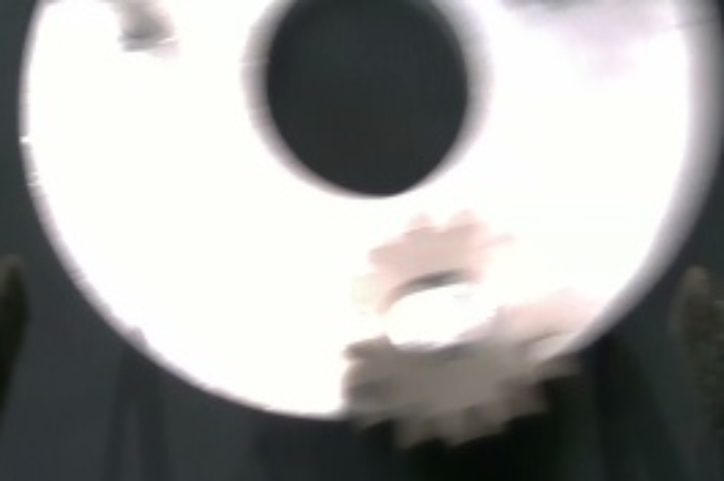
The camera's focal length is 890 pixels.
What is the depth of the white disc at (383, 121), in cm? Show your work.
True size ≈ 14.5 cm
Edge pixels: (25, 121), (719, 121)
Size in pixels = 719 - 25 = 694 px
Distance = focal length × true size / size in pixels = 890 × 14.5 / 694 = 18.6 cm
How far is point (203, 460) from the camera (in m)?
0.185
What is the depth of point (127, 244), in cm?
18.1
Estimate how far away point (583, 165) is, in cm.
17.7
